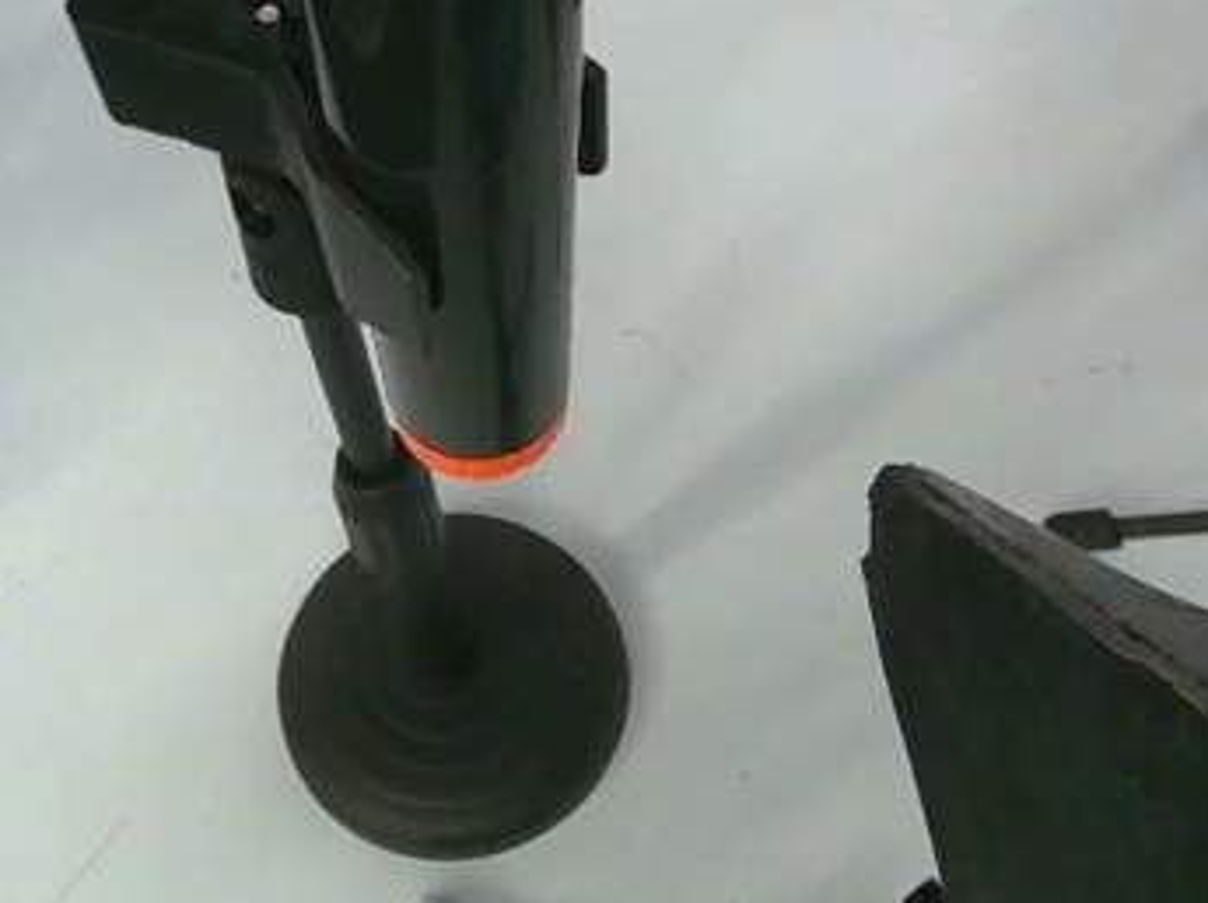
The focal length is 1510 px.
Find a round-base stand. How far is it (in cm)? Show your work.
Position in the image: (453, 743)
Edge pixels: (291, 757), (617, 629)
Span in the image = sqrt((617 - 291)^2 + (757 - 629)^2) = 350 px
True span: about 10.9 cm
Distance from the camera = focal length * true span / span in the image = 1510 * 10.9 / 350 = 47.0 cm
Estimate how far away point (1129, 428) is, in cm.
49.5
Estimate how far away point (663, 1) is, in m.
0.632
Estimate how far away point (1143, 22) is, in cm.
58.9
